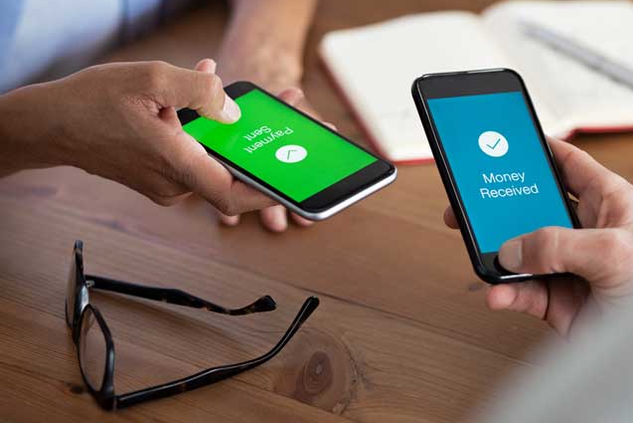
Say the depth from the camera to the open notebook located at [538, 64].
1026 mm
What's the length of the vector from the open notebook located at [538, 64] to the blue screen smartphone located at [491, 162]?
226 mm
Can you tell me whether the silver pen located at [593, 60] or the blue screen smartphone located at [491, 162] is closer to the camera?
The blue screen smartphone
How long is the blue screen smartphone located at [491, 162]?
125 mm
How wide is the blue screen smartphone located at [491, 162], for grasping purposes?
62 mm
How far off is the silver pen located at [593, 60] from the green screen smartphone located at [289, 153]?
286 mm
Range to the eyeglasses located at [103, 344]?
795 mm
